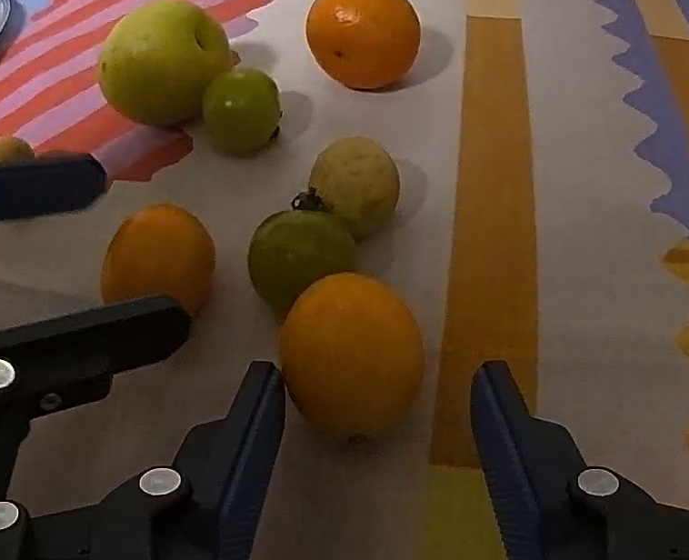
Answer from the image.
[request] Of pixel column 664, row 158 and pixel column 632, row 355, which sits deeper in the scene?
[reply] Pixel column 664, row 158
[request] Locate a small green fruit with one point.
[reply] column 240, row 109
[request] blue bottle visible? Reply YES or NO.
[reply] NO
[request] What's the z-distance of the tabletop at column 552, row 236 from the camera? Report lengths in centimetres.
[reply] Around 15.8 cm
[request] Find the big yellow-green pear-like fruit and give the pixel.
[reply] column 163, row 62
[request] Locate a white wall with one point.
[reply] White wall not found
